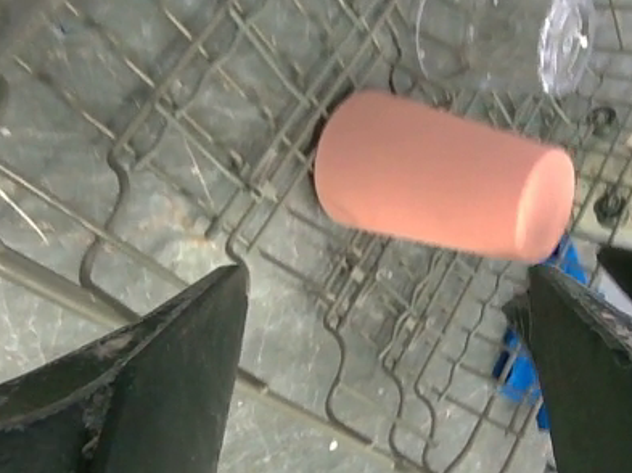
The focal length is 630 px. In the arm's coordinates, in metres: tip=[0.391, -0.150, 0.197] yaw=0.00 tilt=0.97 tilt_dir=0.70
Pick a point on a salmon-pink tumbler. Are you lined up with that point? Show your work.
Salmon-pink tumbler: at (407, 171)
Spot straight below the gripper: (62, 152)
Error right in the picture ≈ 0.144 m
Error up in the picture ≈ -0.028 m
Picture right, in the arm's axes = (cos(yaw), sin(yaw)) = (cos(0.00), sin(0.00)) = (1.000, 0.000)
Picture up, in the arm's axes = (-sin(yaw), cos(yaw)) = (0.000, 1.000)
Move = error right * picture right + error up * picture up = 0.144 * (1.000, 0.000) + (-0.028) * (0.000, 1.000) = (0.144, -0.028) m
New position = tip + move = (0.391, -0.150) + (0.144, -0.028) = (0.535, -0.178) m
Length of the move = sqrt(0.144^2 + (-0.028)^2) = 0.147 m
Lined up (within 0.02 m)? 0.147 >= 0.02, so no
